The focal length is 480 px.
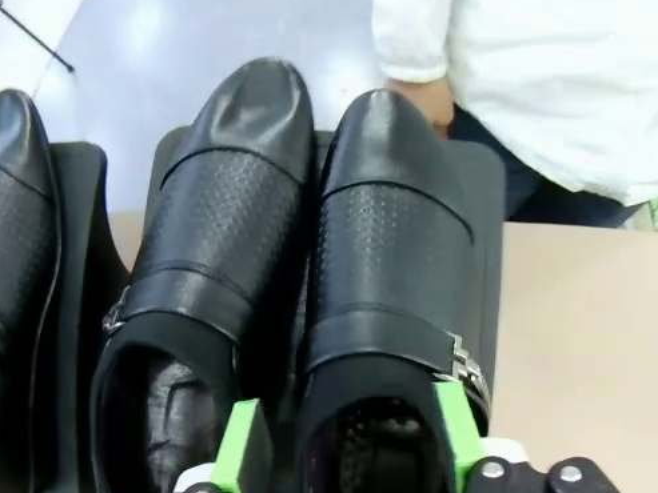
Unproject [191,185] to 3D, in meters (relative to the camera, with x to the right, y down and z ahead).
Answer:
(-0.063, -0.028, 0.215)

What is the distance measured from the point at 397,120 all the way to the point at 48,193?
20.5cm

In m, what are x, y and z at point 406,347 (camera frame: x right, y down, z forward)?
(0.025, 0.032, 0.150)

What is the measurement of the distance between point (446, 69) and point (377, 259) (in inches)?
13.31

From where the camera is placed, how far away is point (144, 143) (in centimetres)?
150.0

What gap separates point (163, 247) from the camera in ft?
0.648

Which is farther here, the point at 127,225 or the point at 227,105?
the point at 127,225

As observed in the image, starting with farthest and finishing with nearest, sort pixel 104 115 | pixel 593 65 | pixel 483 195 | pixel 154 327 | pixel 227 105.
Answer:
pixel 104 115, pixel 593 65, pixel 483 195, pixel 227 105, pixel 154 327

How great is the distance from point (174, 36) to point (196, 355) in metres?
1.830

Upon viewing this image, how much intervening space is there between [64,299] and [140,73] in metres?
1.612

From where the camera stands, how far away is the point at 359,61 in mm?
1584

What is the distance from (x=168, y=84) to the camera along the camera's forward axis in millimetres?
1589

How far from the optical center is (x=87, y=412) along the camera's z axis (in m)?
0.262

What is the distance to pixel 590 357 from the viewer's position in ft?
1.111

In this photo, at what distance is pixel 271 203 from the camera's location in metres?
0.219

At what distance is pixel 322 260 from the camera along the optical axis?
0.622ft

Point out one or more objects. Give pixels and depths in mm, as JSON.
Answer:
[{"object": "plain black leather slip-on shoes", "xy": [219, 257], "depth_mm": 194}]

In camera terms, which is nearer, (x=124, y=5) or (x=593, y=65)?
(x=593, y=65)
